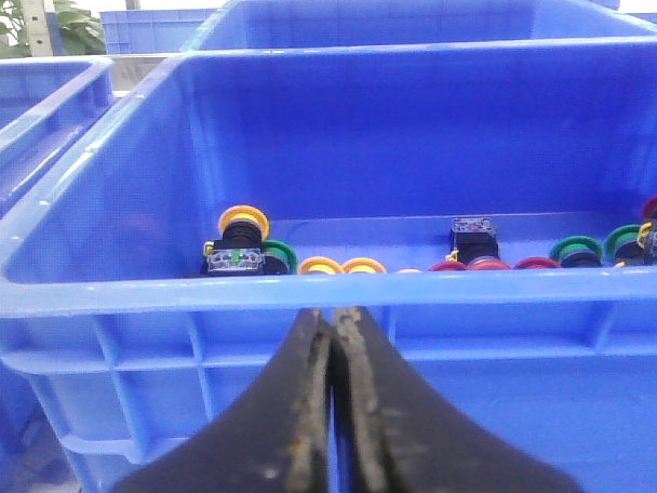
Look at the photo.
Query: Which is closer: the surface at (279, 426), the surface at (500, 242)?
Result: the surface at (279, 426)
Query: Please determine whether the surface at (309, 443) is closer to the camera than the surface at (551, 123). Return a boolean.
Result: true
Query: The surface at (200, 135) is how far from the surface at (551, 123)?
Result: 30.3 cm
Query: The surface at (544, 218) is how far from the surface at (279, 426)?
Result: 48.3 cm
Query: Please report the distance between the lens and the surface at (544, 218).
Result: 50.2 cm
Query: I need the actual distance from the surface at (500, 242) to the surface at (309, 443), not the on-screen one.
Result: 43.6 cm
Query: What distance separates the surface at (200, 135) from the camera?
Result: 44.3 cm
